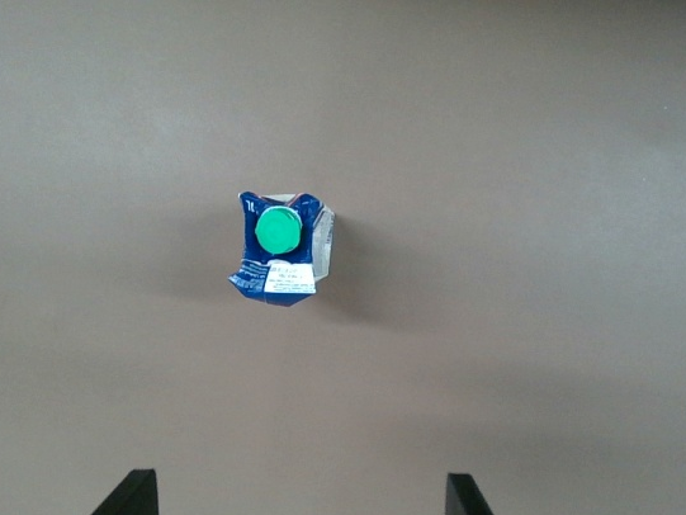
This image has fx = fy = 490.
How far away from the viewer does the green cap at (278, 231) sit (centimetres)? 34.3 centimeters.
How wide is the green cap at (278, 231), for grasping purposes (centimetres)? 3.3 centimeters.
